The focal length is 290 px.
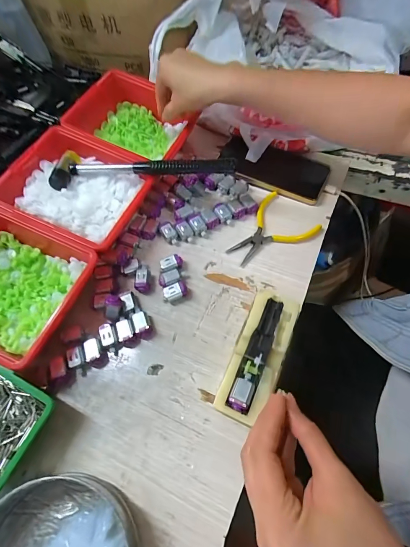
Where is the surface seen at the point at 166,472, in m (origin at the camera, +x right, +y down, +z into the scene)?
(-0.037, 0.191, 0.278)

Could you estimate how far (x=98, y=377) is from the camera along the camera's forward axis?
0.322 m

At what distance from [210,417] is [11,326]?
0.238m

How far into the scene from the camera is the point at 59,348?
32.9 cm

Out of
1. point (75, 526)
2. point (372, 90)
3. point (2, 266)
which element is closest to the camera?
point (75, 526)

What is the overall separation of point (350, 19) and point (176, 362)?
21.77 inches

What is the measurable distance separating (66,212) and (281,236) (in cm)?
27.8

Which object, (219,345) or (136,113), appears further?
(136,113)

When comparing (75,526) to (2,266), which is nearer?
(75,526)

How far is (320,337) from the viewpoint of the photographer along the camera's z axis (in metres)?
0.437

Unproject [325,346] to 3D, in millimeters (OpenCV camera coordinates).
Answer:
(177, 107, 428)

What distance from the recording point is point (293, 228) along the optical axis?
39.6 cm

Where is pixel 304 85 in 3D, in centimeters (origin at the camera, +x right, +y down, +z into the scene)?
(11.1, -20.8, 32.2)

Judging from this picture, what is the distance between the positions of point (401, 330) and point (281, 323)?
0.130 meters

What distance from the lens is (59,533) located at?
256 mm

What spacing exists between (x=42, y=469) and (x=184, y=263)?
10.24 inches

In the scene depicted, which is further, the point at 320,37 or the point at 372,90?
the point at 320,37

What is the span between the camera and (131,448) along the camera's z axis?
290mm

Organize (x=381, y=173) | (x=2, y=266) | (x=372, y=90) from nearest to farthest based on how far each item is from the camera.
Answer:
(x=372, y=90) < (x=2, y=266) < (x=381, y=173)

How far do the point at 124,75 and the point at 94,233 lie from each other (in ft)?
0.943

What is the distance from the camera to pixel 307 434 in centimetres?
20.6

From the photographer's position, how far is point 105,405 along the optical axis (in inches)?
12.20

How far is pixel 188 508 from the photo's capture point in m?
0.266
